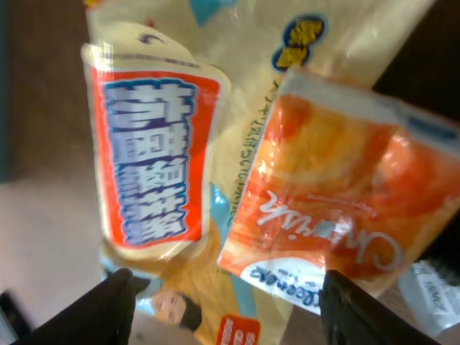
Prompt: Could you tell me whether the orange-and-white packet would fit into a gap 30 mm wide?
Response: No.

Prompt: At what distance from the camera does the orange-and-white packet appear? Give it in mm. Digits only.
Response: 75

